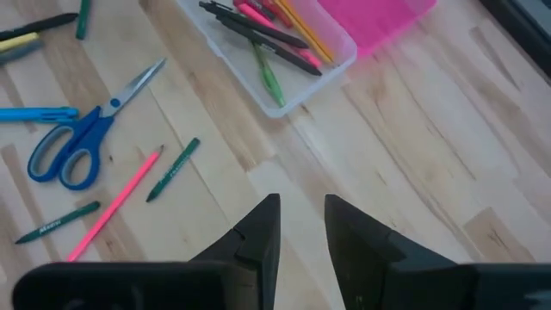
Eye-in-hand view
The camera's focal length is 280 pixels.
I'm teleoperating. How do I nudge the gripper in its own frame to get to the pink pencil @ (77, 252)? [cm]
Getting the fingertips onto the pink pencil @ (77, 252) requires moving 21.9 cm to the left, 13.9 cm down and 14.0 cm forward.
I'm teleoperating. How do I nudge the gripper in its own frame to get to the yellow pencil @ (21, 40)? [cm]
Getting the fingertips onto the yellow pencil @ (21, 40) requires moving 32.0 cm to the left, 7.1 cm up and 26.9 cm forward.
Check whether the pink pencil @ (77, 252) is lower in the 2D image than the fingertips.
Yes.
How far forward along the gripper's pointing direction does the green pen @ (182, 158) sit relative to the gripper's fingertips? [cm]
Along the tool axis, the green pen @ (182, 158) sits beyond the tool tip by 20.3 cm.
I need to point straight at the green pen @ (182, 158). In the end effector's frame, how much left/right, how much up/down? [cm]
Aligning the claw with the green pen @ (182, 158) in the tool frame takes 11.8 cm to the left and 5.8 cm down.
